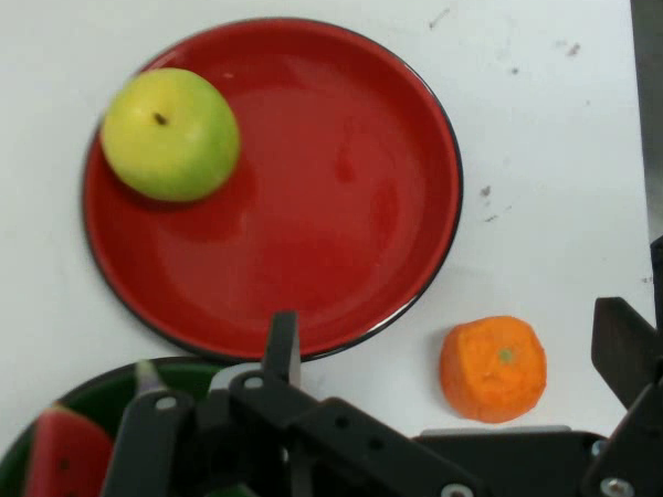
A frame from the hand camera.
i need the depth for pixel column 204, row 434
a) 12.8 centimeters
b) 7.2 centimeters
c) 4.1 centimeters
a
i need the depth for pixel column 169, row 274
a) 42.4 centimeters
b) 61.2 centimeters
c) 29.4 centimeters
a
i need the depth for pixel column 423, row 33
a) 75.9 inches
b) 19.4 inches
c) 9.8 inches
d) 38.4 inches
b
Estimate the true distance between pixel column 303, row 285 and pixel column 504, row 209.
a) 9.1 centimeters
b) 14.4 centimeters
b
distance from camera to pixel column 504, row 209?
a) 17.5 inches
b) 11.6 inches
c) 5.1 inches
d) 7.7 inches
a
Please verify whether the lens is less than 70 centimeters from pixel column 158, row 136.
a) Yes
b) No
a
